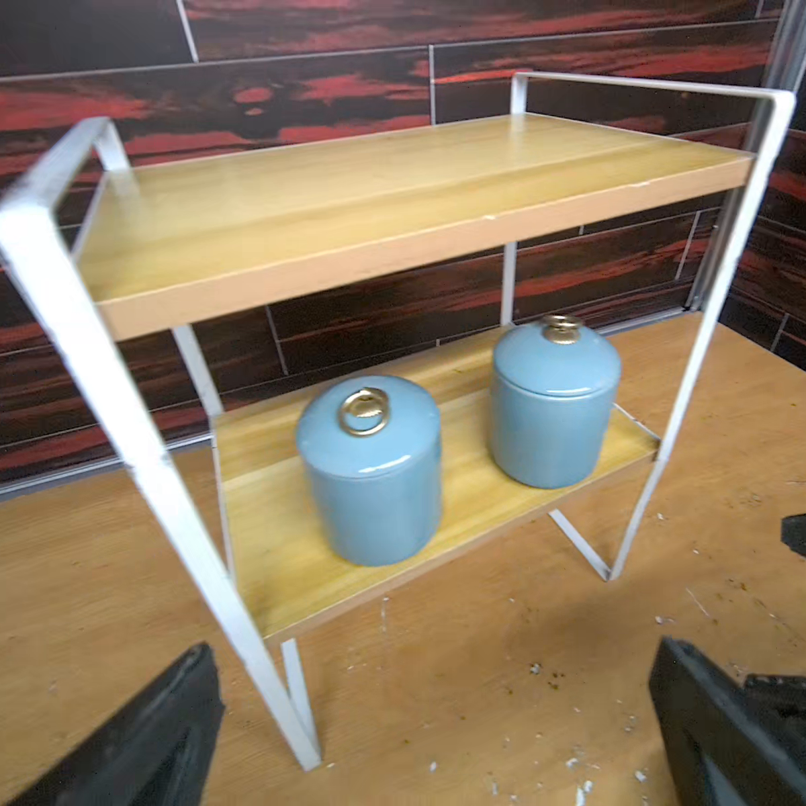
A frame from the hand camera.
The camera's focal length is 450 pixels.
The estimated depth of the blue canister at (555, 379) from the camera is 25 cm.
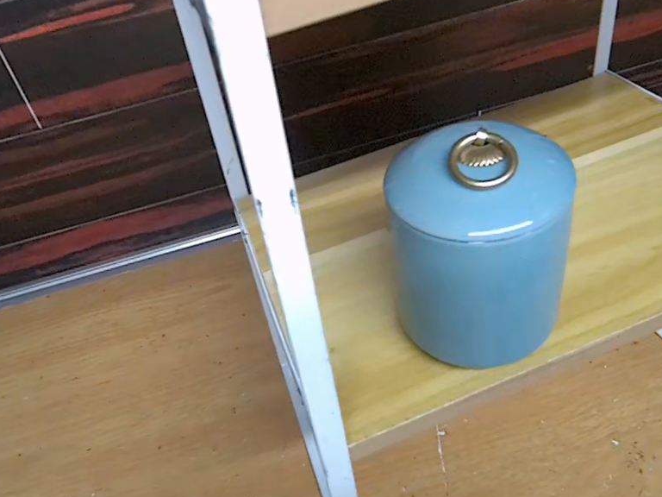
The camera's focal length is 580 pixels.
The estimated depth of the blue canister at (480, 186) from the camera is 21 cm.
